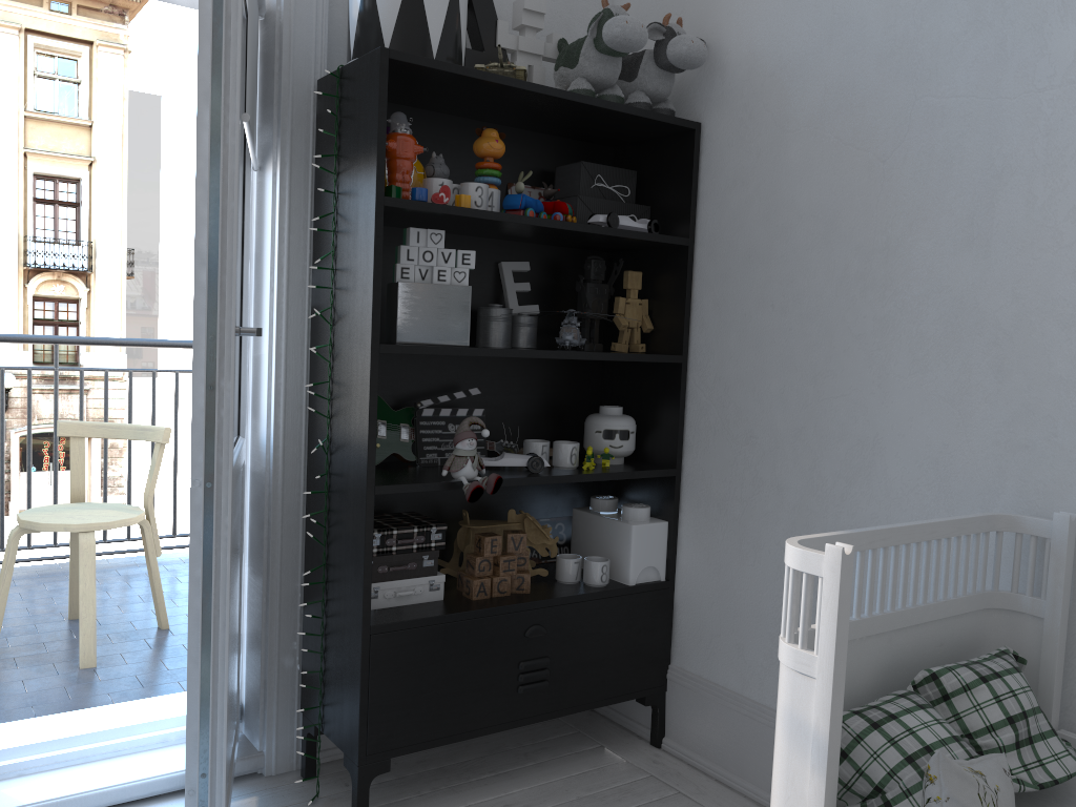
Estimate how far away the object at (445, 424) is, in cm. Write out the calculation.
Opposite edges: (441, 395), (441, 466)
Physical size ≈ 18.2 cm
Size in the image = 466 − 395 = 71 px
Focal length ≈ 930 px
Depth = focal length × physical size ÷ size in the image = 930 × 18.2 ÷ 71 = 238.4 cm
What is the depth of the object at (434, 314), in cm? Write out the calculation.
Opposite edges: (388, 313), (471, 313)
Physical size ≈ 19.0 cm
Size in the image = 471 − 388 = 83 px
Depth = focal length × physical size ÷ size in the image = 930 × 19.0 ÷ 83 = 212.9 cm
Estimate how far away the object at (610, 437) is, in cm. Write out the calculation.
Opposite edges: (612, 405), (612, 465)
Physical size ≈ 16.3 cm
Size in the image = 465 − 405 = 60 px
Depth = focal length × physical size ÷ size in the image = 930 × 16.3 ÷ 60 = 252.7 cm
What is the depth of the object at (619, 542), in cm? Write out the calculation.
Opposite edges: (571, 546), (666, 546)
Physical size ≈ 26.4 cm
Size in the image = 666 − 571 = 95 px
Depth = focal length × physical size ÷ size in the image = 930 × 26.4 ÷ 95 = 258.4 cm
